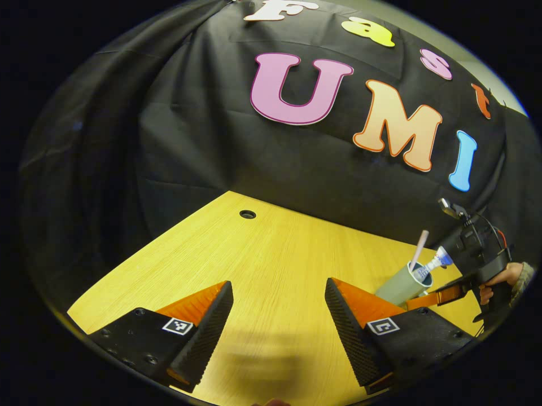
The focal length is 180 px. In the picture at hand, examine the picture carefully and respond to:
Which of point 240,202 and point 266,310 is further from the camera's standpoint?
point 240,202

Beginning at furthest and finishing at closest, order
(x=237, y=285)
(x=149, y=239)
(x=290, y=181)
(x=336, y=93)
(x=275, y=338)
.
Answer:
1. (x=149, y=239)
2. (x=290, y=181)
3. (x=336, y=93)
4. (x=237, y=285)
5. (x=275, y=338)

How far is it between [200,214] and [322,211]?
434 mm

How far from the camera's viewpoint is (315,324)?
284 millimetres

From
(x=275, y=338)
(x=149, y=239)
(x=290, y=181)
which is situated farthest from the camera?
(x=149, y=239)

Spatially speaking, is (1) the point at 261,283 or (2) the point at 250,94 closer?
(1) the point at 261,283

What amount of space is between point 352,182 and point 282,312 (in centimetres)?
51.0

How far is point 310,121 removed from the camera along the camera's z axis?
0.514 m

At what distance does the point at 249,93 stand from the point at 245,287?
637mm

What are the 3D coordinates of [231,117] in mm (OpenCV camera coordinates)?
(-141, -335, 551)

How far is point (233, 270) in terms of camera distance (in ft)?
1.225

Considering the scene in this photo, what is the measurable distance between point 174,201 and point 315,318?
707mm

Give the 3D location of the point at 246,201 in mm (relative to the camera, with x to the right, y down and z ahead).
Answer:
(-95, -9, 692)

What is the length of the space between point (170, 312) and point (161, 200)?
2.543 feet

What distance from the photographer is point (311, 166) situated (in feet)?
1.925

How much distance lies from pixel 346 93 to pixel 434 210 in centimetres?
63.6

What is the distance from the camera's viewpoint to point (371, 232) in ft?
2.185

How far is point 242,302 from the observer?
304mm

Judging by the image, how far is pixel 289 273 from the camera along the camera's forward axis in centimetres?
41.1

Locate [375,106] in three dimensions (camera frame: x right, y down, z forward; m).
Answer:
(0.339, -0.372, 0.447)

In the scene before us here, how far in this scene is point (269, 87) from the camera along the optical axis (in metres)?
0.480

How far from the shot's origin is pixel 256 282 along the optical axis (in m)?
0.363

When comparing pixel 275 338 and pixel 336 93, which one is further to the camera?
pixel 336 93
